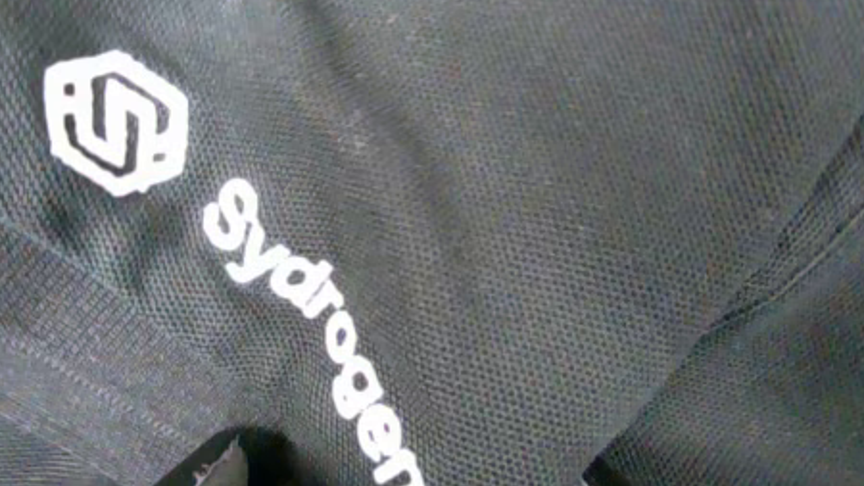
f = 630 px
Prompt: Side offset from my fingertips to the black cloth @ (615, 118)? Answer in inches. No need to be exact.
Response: Right by 1 in.

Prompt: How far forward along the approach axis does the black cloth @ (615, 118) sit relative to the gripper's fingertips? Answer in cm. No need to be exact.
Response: ~1 cm.

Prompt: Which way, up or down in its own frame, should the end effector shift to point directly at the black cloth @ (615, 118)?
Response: Up.

